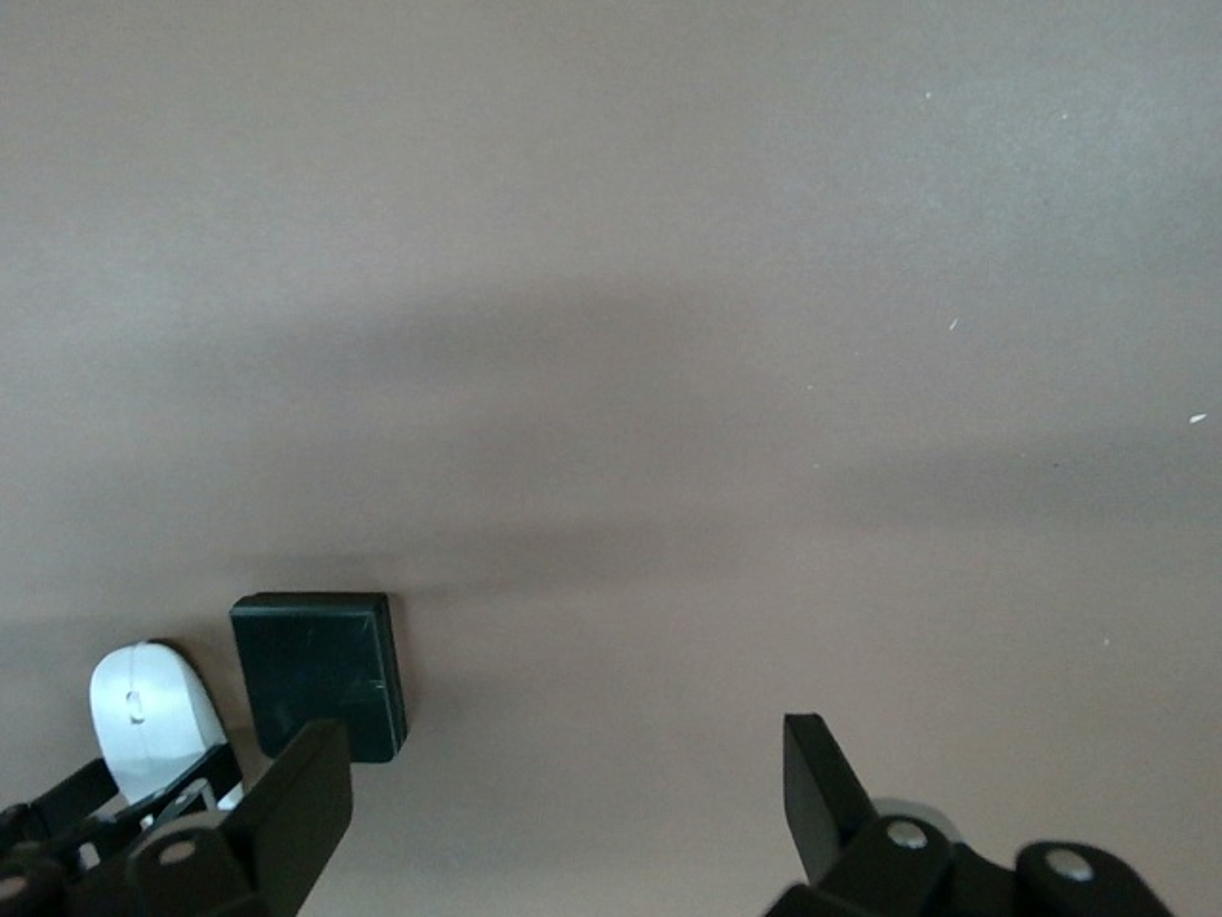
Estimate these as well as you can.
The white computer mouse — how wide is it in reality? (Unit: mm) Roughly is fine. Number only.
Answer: 56
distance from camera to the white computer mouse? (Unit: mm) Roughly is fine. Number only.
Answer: 359
